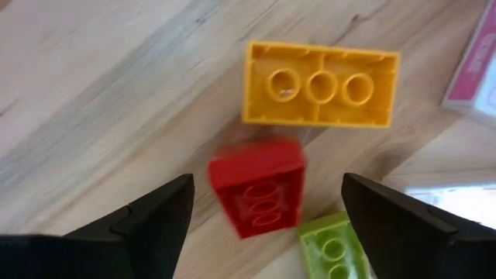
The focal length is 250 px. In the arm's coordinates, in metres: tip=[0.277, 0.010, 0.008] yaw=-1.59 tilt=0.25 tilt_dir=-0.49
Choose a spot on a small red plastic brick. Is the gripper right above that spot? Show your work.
Small red plastic brick: at (258, 188)
Spot straight below the gripper: (272, 185)
Gap right in the image ≈ -0.008 m
Gap up in the image ≈ 0.004 m
Image right, in the arm's axes = (cos(yaw), sin(yaw)) = (cos(-1.59), sin(-1.59)) = (-0.019, -1.000)
Image up, in the arm's axes = (-sin(yaw), cos(yaw)) = (1.000, -0.019)
Move = gap right * image right + gap up * image up = -0.008 * (-0.019, -1.000) + 0.004 * (1.000, -0.019) = (0.004, 0.008) m
New position = tip + move = (0.277, 0.010) + (0.004, 0.008) = (0.281, 0.018) m
Length of the move = sqrt(0.004^2 + 0.008^2) = 0.009 m
Lined up (within 0.02 m)? 0.009 < 0.02, so yes
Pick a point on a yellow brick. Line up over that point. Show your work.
Yellow brick: at (322, 84)
Spot straight below the gripper: (272, 185)
Gap right in the image ≈ 0.019 m
Gap up in the image ≈ 0.043 m
Image right, in the arm's axes = (cos(yaw), sin(yaw)) = (cos(-1.59), sin(-1.59)) = (-0.019, -1.000)
Image up, in the arm's axes = (-sin(yaw), cos(yaw)) = (1.000, -0.019)
Move = gap right * image right + gap up * image up = 0.019 * (-0.019, -1.000) + 0.043 * (1.000, -0.019) = (0.043, -0.020) m
New position = tip + move = (0.277, 0.010) + (0.043, -0.020) = (0.320, -0.010) m
Length of the move = sqrt(0.043^2 + (-0.020)^2) = 0.047 m
Lined up before the move (within 0.02 m)? 0.047 >= 0.02, so no
